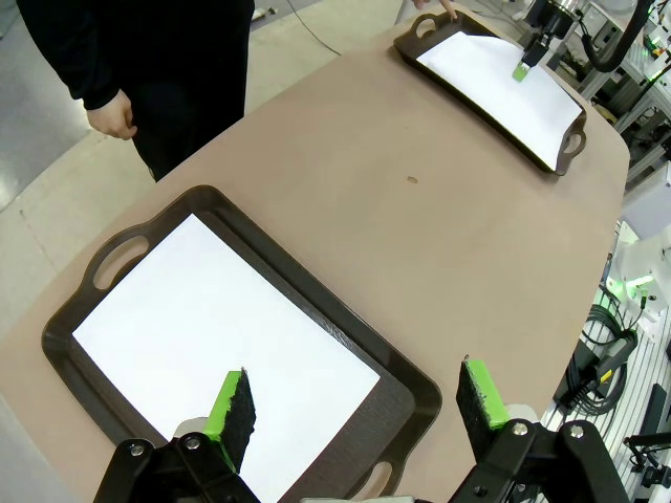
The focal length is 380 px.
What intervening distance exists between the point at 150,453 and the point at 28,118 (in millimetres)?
1970

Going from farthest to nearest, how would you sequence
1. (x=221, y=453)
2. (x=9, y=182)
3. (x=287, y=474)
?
(x=9, y=182), (x=287, y=474), (x=221, y=453)

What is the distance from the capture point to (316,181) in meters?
0.51

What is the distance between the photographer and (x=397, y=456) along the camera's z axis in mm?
378

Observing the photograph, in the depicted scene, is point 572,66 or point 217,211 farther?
point 572,66

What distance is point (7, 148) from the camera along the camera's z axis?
1.23 m

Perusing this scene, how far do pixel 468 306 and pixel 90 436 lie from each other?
49.6cm

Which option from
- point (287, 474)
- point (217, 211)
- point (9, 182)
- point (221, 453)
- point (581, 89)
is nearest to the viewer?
point (221, 453)

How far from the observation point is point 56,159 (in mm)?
1284

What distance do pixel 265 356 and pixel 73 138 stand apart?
5.042 ft

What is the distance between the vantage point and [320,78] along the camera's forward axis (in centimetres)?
56.9

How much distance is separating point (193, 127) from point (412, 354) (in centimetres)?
58.6

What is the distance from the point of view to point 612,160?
26.81 inches

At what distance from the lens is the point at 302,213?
0.50 m

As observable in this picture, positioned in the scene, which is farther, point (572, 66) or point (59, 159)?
point (572, 66)

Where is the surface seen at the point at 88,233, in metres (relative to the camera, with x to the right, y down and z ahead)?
(-0.891, -0.098, 1.226)

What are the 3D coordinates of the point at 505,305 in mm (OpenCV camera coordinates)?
(256, 66, 502)

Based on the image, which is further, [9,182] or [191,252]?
[9,182]

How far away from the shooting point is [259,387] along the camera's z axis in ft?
1.26

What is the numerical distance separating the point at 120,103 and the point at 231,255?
0.33 m

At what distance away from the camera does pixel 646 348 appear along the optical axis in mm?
700

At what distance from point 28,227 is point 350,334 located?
4.607 feet

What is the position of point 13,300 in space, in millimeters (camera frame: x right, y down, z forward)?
(-1143, 148, 1041)
